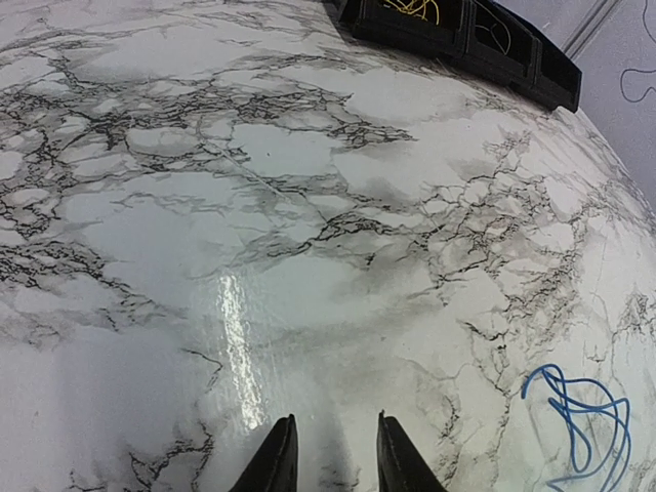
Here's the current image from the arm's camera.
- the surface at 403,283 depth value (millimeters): 163
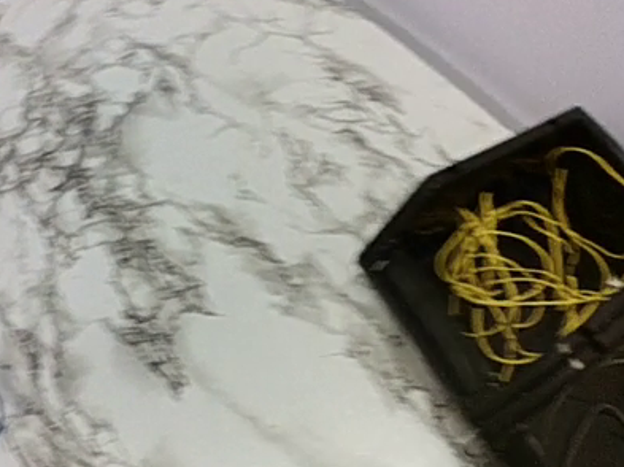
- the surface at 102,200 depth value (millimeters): 374
